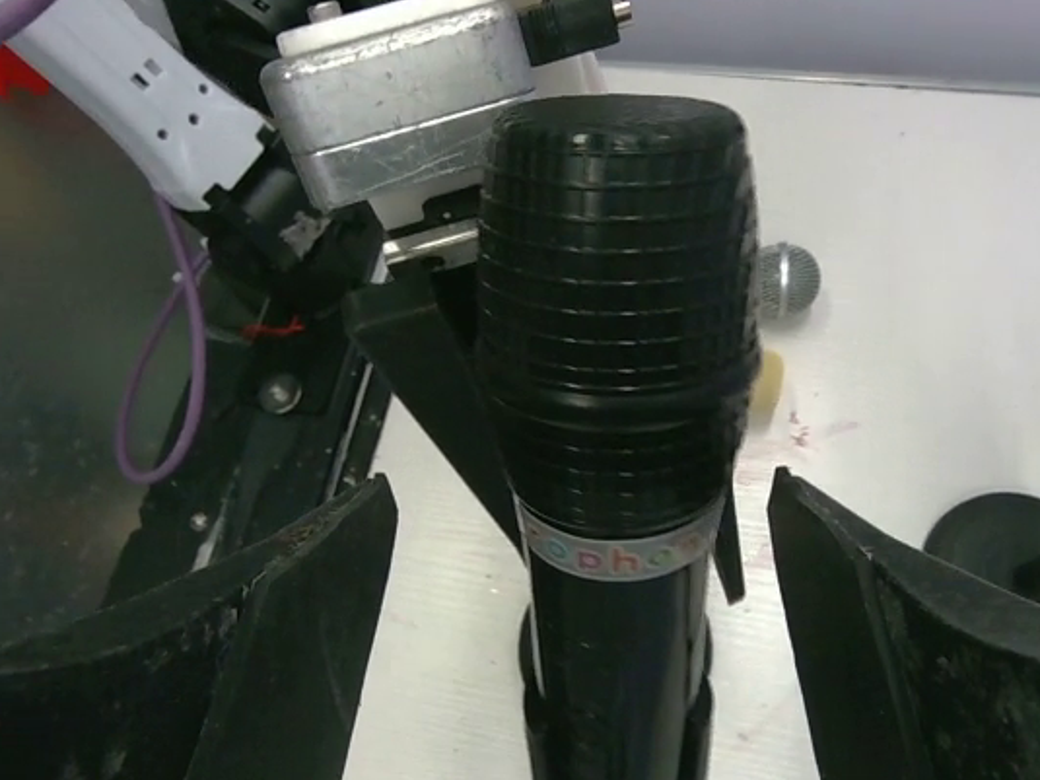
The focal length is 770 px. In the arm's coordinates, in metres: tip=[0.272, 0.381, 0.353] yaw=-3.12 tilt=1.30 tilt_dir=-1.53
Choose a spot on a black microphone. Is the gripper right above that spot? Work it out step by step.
Black microphone: pixel (613, 391)
Where the gripper would land: (641, 662)
Gap right in the image ≈ 0.008 m (measured in the arm's xy plane; from this camera angle, the point appears left of the landing spot)
Gap up in the image ≈ 0.004 m
Image right, in the arm's axes = (cos(yaw), sin(yaw)) = (cos(-3.12), sin(-3.12)) = (-1.000, -0.022)
Image up, in the arm's axes = (-sin(yaw), cos(yaw)) = (0.022, -1.000)
Move = gap right × image right + gap up × image up = 0.008 × (-1.000, -0.022) + 0.004 × (0.022, -1.000) = (-0.008, -0.004) m
Goal = tip + move = (0.272, 0.381) + (-0.008, -0.004) = (0.264, 0.377) m
Distance to move = √((-0.008)² + (-0.004)²) = 0.009 m
Lined up (within 0.02 m)? 0.009 < 0.02, so yes
